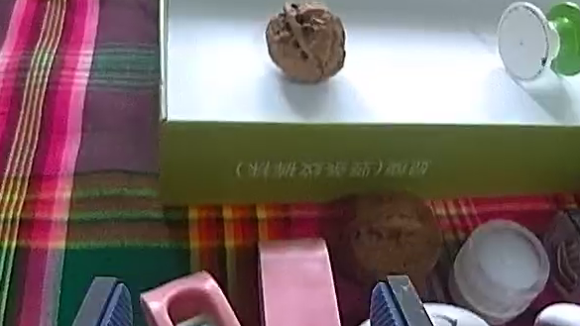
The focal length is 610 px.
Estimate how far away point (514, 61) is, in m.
0.24
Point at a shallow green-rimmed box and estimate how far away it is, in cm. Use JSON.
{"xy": [411, 131], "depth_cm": 16.9}
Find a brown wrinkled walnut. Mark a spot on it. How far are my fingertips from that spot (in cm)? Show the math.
Where the fingertips would meet: at (248, 295), depth ~ 13.1 cm
Brown wrinkled walnut: at (301, 33), depth ~ 21.4 cm
Ahead = object depth - fingertip depth = 21.4 - 13.1 = 8.3 cm
Right of the fingertips ~ 1.9 cm
Down from the fingertips ~ -7.1 cm
Straight-line distance = sqrt(ahead**2 + right**2 + down**2) = sqrt(8.3**2 + 1.9**2 + (-7.1)**2) = 11.1 cm
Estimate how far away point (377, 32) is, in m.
0.26
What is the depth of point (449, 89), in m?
0.24
